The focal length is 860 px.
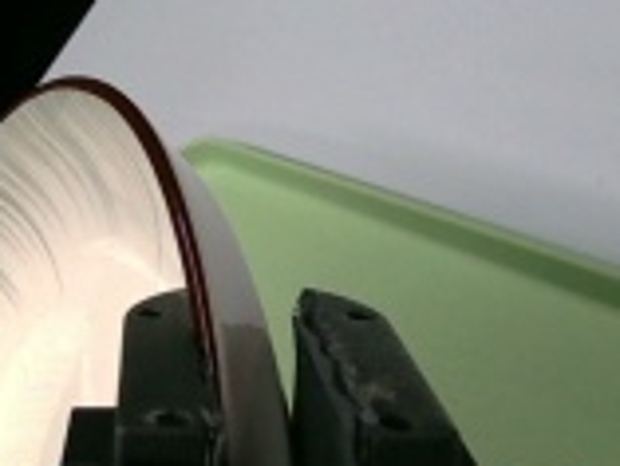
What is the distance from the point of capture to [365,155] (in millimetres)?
349

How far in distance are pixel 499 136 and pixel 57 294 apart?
7.28 inches

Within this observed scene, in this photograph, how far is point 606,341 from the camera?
0.823 feet

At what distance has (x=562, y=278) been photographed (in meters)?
0.27

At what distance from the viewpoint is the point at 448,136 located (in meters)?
0.33

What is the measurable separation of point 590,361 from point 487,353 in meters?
0.03

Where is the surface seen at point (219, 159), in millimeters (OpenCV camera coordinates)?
(-43, -33, 396)

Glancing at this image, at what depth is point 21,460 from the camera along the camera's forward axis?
18.4 centimetres

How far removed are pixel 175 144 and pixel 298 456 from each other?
36.0 cm

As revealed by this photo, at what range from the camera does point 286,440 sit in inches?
3.51

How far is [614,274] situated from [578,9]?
0.374 feet

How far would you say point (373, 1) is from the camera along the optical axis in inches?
15.52

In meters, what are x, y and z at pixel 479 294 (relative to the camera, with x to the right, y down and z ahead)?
(0.052, 0.020, 0.282)

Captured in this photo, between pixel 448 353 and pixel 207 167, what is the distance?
170 mm

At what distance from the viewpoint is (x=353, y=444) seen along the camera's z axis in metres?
0.07

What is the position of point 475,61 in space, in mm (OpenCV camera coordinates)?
(59, -63, 339)

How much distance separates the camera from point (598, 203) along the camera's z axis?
279mm

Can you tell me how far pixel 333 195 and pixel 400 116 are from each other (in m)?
0.04
